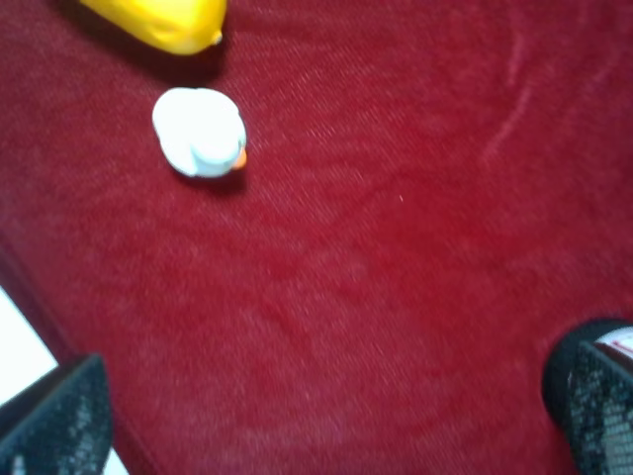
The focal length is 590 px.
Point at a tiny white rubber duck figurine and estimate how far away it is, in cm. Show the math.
Location: (199, 126)
Endpoints: (156, 132), (245, 132)
Span in pixels = 245 - 156 = 89 px
Actual span ≈ 4.7 cm
Distance from the camera = focal length * actual span / span in pixels = 590 * 4.7 / 89 = 31.2 cm
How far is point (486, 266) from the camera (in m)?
0.372
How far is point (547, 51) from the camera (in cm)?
36.1
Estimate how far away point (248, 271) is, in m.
0.352
